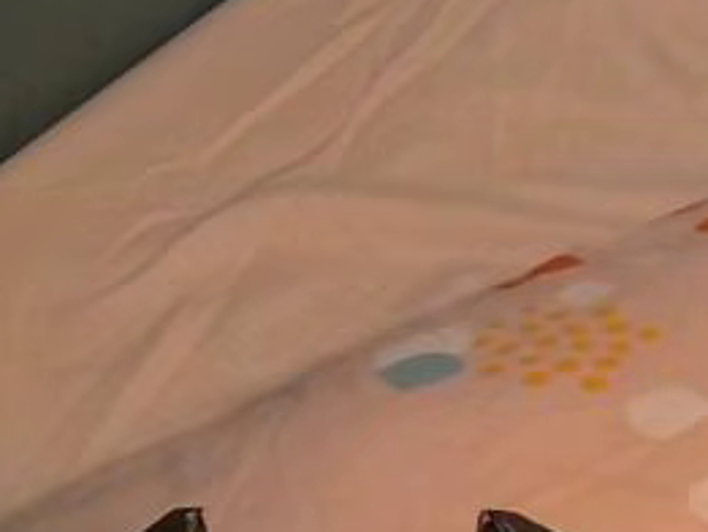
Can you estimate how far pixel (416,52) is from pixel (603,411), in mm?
425
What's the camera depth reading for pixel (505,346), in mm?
358
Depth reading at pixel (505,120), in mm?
674
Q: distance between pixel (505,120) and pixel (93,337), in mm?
290
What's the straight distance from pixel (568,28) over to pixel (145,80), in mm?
280
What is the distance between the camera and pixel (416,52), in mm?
709
